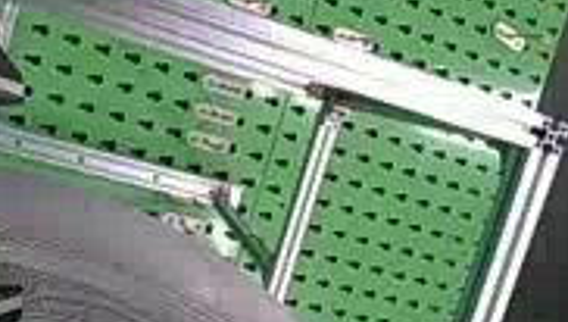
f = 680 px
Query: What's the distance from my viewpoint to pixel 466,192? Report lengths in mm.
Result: Approx. 1334 millimetres
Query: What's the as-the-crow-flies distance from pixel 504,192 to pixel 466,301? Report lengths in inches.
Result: Approx. 2.8 inches
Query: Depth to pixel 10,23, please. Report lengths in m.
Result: Approx. 1.055 metres
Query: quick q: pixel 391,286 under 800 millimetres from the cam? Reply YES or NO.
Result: NO
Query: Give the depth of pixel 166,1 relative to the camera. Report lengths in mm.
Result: Approx. 325 millimetres
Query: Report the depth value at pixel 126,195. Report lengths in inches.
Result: Approx. 45.7 inches
